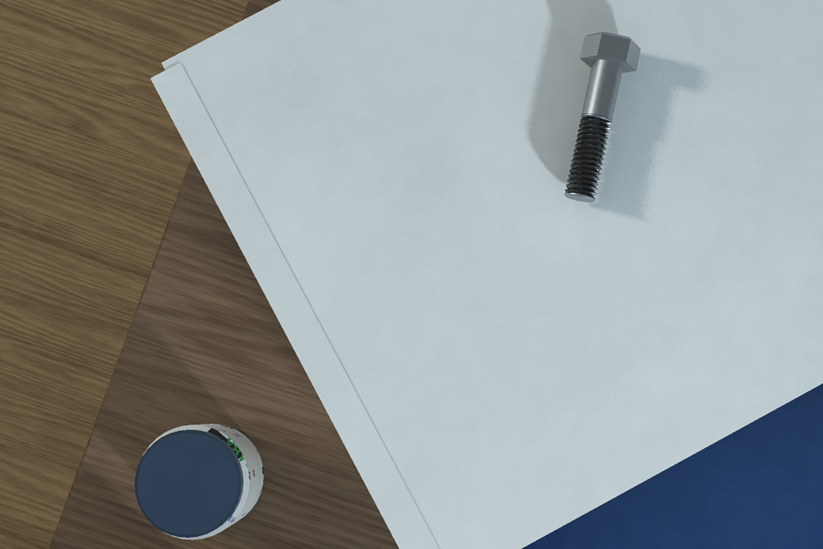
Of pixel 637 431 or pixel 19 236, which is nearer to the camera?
pixel 637 431

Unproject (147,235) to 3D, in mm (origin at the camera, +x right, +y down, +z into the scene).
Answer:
(-334, -49, 1787)

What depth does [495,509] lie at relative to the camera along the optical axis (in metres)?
0.520

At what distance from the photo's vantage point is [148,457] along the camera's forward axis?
0.852 metres

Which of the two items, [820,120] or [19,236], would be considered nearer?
[820,120]

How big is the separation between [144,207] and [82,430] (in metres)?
0.290

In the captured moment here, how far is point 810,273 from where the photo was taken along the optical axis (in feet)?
1.734

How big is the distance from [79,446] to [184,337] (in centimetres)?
84.9

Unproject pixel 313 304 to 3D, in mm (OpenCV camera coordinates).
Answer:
(-37, 11, 527)

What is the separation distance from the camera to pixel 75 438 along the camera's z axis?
1.762 m

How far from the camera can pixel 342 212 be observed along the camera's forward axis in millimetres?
531

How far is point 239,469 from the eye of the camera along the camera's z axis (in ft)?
2.800

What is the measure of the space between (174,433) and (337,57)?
1.257ft

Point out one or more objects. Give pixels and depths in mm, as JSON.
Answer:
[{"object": "jar", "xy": [198, 480], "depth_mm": 851}]

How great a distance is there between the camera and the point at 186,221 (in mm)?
979

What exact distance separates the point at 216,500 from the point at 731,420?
411 millimetres

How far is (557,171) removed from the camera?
1.746 feet

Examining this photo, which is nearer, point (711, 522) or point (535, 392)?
point (535, 392)
